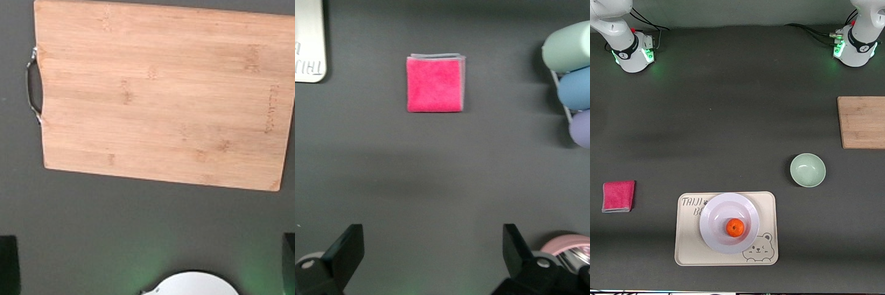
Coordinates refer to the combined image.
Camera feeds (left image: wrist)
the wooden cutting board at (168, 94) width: 32.5 cm.
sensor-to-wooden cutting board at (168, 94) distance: 57.7 cm.
